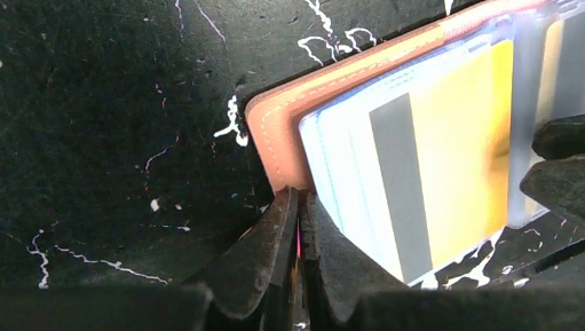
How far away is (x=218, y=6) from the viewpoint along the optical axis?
0.109m

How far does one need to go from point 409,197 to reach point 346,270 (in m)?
0.079

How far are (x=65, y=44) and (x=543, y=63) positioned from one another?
0.131 meters

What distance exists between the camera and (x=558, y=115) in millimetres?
164

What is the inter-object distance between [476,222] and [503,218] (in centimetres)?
1.3

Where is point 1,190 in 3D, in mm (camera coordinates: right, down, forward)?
(-68, 6, 117)

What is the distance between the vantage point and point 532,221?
219 mm

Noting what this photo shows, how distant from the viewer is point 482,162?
16.3 cm

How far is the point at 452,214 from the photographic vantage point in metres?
0.174

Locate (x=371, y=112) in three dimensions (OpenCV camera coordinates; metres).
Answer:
(0.021, -0.014, 0.133)

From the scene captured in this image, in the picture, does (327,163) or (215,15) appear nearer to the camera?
(215,15)

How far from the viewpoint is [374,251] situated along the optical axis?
0.168 metres

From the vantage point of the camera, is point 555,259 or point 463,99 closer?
point 463,99

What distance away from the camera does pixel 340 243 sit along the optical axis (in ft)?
0.328

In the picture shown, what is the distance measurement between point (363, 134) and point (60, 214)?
0.267 feet

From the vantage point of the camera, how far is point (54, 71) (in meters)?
0.105

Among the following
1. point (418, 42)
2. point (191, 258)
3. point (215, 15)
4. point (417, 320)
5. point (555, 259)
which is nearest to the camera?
point (417, 320)

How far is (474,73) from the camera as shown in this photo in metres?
0.138

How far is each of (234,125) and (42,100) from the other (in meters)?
0.045

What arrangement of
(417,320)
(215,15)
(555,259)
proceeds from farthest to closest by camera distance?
(555,259)
(215,15)
(417,320)

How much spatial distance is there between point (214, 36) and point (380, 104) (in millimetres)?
48

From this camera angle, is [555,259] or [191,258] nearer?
[191,258]

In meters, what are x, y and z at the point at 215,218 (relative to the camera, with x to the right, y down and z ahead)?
(-0.022, 0.015, 0.147)
